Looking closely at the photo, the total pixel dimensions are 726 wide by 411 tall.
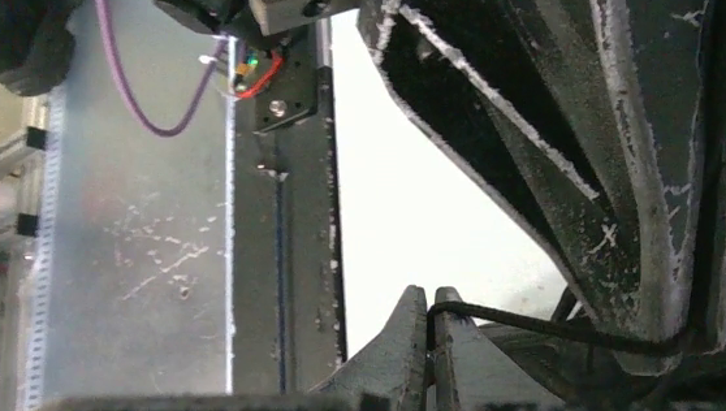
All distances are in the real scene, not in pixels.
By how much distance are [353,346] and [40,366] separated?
1.581 ft

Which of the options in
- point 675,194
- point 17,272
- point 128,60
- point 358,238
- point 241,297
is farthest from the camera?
point 17,272

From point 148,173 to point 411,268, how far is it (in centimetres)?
36.6

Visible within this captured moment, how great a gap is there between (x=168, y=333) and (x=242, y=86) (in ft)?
0.816

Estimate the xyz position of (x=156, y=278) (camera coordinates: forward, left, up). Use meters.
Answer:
(0.593, 0.206, -0.075)

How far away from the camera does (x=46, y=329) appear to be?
71.9 cm

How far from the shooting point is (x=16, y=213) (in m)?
0.782

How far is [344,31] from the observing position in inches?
19.61

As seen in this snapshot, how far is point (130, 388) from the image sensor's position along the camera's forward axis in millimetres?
583

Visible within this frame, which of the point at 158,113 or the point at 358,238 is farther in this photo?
the point at 158,113

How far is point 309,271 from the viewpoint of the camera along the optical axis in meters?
0.463

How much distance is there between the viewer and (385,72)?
4.28 inches

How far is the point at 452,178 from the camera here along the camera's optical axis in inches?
15.59

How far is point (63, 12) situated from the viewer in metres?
0.820

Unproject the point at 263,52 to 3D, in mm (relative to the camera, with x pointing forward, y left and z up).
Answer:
(536, 89, 140)

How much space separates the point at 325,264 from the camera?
0.454 meters

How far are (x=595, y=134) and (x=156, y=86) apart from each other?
0.657 m

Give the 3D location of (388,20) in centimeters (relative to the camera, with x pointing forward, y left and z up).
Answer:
(9.5, -0.5, 3.1)

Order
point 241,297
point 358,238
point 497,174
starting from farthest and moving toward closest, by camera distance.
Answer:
point 241,297 > point 358,238 > point 497,174

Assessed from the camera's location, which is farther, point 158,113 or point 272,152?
point 158,113

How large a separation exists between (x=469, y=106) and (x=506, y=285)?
26.5 cm

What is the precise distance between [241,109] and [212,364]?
238 mm

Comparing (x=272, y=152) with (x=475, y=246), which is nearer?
(x=475, y=246)
